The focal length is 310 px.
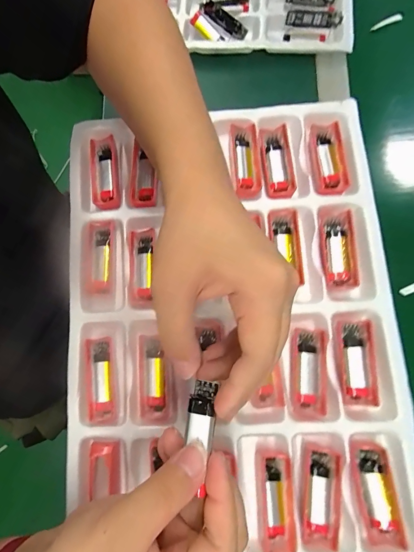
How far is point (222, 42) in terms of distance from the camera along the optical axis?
18.84 inches

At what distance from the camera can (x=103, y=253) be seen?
326 millimetres

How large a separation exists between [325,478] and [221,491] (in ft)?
0.552

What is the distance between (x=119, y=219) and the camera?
33.8 cm

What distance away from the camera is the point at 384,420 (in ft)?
1.012

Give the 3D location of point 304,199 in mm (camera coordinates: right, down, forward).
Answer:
(94, -76, 363)

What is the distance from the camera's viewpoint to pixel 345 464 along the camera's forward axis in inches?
11.60

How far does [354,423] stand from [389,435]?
3.1 centimetres

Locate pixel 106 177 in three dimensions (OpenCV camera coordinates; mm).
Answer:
(-116, -105, 344)

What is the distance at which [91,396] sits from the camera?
28.2 centimetres

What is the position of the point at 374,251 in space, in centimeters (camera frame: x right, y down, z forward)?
(15.8, -2.0, 35.3)

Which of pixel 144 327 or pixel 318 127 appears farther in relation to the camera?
pixel 318 127

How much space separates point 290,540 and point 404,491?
4.16 inches

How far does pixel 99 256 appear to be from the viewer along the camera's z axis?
32.4cm

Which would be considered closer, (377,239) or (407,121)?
(377,239)

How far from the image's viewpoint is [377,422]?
308mm

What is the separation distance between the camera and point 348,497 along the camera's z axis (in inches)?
11.44

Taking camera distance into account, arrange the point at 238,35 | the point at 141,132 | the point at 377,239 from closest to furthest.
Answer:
the point at 141,132 → the point at 377,239 → the point at 238,35

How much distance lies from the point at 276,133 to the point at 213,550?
1.244ft

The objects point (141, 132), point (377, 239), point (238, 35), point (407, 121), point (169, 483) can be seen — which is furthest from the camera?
point (407, 121)

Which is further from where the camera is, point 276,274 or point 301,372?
point 301,372

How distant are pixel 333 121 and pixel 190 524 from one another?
0.404 metres

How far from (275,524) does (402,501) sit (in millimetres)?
107
